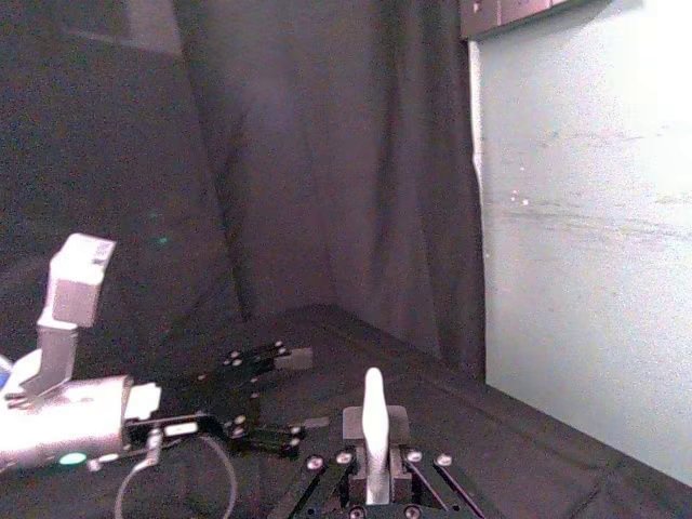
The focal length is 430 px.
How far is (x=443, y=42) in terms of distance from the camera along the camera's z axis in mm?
775

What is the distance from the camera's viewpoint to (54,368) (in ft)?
0.922

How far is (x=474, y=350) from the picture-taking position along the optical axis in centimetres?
89.9

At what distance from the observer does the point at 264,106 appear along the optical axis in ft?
2.469

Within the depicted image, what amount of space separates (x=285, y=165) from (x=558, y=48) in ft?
1.614

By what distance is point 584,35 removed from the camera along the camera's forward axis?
0.630 meters

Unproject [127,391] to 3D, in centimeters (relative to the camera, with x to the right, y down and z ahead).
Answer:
(-17.2, 10.4, 33.3)

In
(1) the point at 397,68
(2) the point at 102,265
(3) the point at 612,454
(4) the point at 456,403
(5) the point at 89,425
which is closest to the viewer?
(2) the point at 102,265

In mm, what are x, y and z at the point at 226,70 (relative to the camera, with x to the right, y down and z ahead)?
(-200, -320, 714)

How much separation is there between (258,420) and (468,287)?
0.628m

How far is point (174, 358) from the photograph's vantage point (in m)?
0.712

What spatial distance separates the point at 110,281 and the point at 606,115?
32.64 inches

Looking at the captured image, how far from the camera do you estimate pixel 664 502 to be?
0.340 m

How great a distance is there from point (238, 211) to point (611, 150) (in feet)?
2.037

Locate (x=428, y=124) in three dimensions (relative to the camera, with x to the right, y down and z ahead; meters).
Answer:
(0.160, -0.260, 0.815)

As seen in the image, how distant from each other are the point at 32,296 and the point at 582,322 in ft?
3.005

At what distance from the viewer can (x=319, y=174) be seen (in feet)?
2.679

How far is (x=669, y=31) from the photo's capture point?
0.546 meters

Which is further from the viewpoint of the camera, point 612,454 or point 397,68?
point 397,68

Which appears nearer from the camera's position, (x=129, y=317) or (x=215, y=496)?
(x=215, y=496)

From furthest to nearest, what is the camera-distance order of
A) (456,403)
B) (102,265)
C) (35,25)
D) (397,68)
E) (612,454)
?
(397,68) > (35,25) > (456,403) > (612,454) > (102,265)

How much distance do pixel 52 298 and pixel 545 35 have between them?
2.492 ft

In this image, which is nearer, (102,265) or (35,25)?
(102,265)
